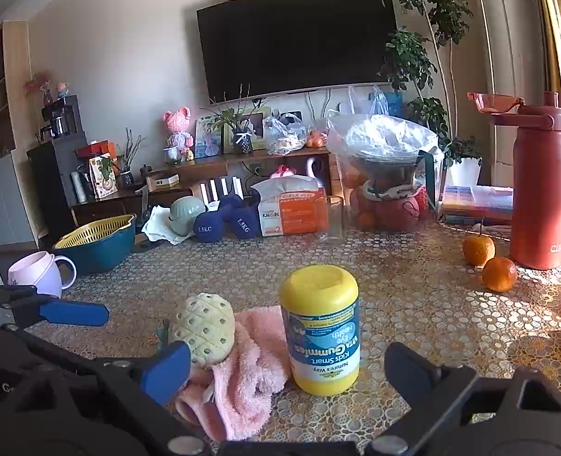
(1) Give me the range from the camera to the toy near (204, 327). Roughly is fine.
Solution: Somewhere near 29 cm.
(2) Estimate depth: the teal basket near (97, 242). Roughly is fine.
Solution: Estimated at 59 cm.
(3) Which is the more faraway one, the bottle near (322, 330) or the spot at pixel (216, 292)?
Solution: The spot at pixel (216, 292), by depth.
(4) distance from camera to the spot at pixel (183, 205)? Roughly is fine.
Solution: It's 74 cm away.
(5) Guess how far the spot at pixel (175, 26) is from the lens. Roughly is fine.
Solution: About 204 cm from the camera.
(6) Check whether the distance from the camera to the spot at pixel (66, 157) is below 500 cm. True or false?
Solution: true
